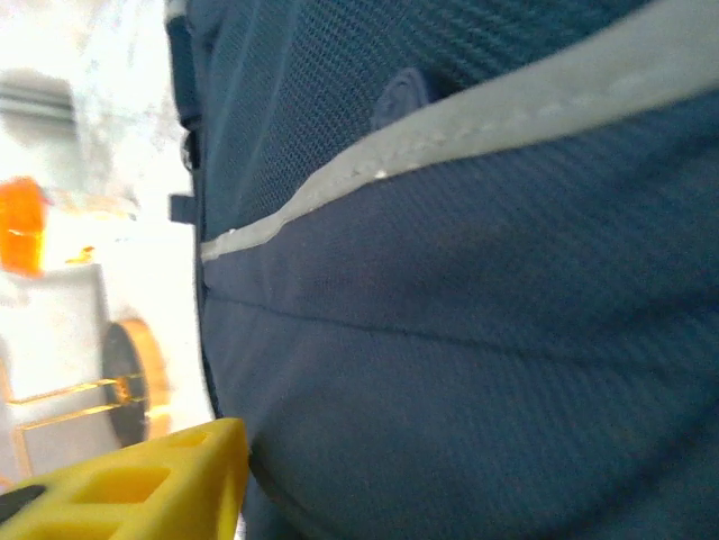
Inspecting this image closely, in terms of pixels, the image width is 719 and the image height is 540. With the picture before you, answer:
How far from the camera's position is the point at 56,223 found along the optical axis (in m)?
0.39

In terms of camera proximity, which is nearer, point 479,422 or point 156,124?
point 479,422

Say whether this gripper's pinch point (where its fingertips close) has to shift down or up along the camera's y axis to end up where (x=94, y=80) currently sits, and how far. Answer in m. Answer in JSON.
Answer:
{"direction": "up", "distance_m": 0.274}

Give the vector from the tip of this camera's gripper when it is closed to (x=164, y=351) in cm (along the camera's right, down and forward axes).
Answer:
(-19.8, 4.3, 35.4)

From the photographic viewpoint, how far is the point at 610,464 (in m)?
0.05

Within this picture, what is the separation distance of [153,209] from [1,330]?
299 mm

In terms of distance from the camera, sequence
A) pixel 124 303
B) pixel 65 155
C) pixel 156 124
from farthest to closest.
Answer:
1. pixel 65 155
2. pixel 124 303
3. pixel 156 124

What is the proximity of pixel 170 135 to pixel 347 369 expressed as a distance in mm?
391

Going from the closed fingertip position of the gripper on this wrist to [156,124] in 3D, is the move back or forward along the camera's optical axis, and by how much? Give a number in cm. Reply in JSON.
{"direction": "forward", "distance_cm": 32.9}

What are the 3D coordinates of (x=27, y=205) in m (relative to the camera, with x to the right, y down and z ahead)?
(-0.291, -0.060, 0.384)

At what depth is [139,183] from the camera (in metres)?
0.46

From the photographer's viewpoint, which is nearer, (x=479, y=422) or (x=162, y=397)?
(x=479, y=422)

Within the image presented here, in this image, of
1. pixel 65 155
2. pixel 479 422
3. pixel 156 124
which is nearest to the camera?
pixel 479 422

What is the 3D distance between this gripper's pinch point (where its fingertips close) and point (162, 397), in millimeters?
416

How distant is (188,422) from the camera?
0.42 m

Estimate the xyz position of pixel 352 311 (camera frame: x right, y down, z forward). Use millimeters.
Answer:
(-1, 7, 84)

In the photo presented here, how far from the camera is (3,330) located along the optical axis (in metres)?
0.55

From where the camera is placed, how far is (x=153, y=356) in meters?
0.45

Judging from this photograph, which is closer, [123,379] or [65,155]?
[123,379]

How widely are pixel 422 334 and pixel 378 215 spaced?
0.88 inches

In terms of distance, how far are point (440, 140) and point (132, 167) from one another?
489 mm

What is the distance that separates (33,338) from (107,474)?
0.64 metres

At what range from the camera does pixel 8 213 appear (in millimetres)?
390

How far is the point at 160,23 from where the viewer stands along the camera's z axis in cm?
40.1

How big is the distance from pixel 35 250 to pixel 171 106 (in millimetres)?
176

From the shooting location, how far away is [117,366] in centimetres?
49.4

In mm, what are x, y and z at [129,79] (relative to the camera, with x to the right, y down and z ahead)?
(-241, -204, 461)
